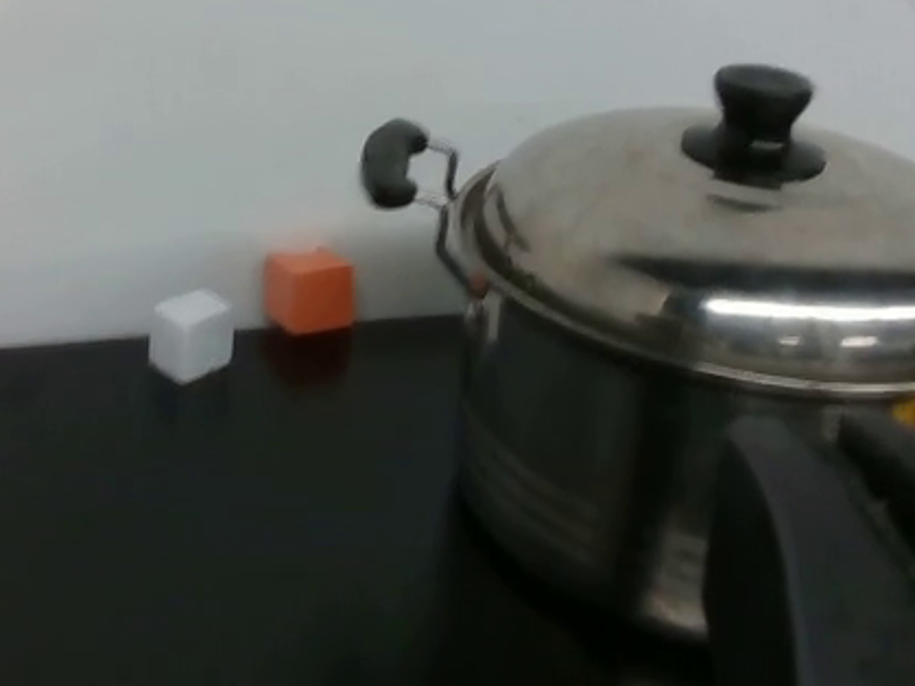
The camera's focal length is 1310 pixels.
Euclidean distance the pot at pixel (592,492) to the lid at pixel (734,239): 11 centimetres
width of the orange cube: 5 centimetres
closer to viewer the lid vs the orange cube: the lid
